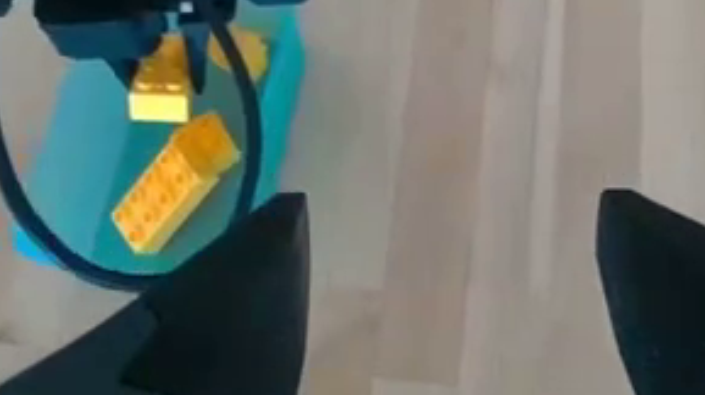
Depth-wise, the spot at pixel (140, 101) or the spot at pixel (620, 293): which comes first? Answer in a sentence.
Depth-wise, of the spot at pixel (140, 101) and the spot at pixel (620, 293), the nearer is the spot at pixel (620, 293).
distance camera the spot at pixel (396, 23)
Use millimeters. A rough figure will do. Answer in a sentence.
The estimated depth of the spot at pixel (396, 23) from the camera is 515 millimetres.
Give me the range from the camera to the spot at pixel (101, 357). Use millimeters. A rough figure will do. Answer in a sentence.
The camera sees the spot at pixel (101, 357) at a depth of 67 millimetres.
